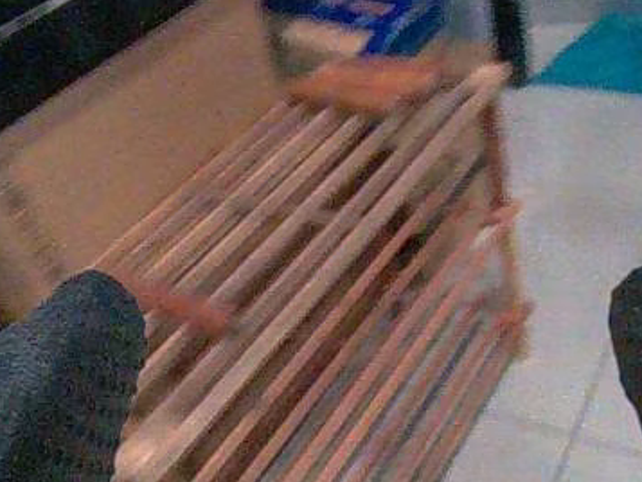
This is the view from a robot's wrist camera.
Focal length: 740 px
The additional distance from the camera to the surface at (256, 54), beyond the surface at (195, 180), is 13 cm.
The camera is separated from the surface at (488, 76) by 79 cm.
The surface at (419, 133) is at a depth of 75 cm.
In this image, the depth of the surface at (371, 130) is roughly 80 cm.
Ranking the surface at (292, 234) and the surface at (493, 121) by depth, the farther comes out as the surface at (493, 121).
